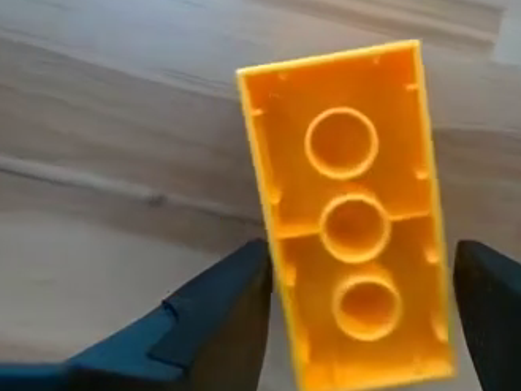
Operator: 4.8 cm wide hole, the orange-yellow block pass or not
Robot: yes
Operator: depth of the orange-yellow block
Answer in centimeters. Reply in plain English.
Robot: Approximately 8.9 cm.
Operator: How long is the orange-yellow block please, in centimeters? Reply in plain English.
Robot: 6.2 cm or so.
